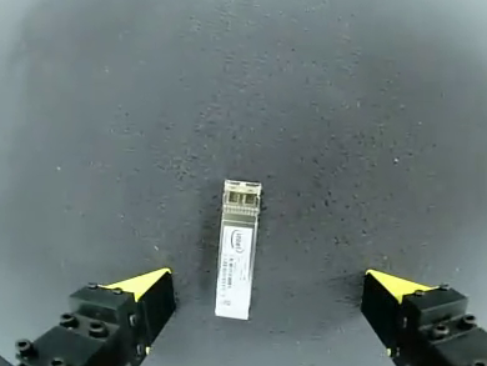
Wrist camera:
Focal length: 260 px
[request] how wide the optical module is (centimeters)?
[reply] about 1.4 cm
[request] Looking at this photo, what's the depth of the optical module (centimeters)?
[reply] about 9.5 cm
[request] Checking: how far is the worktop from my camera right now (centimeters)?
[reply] about 10.9 cm
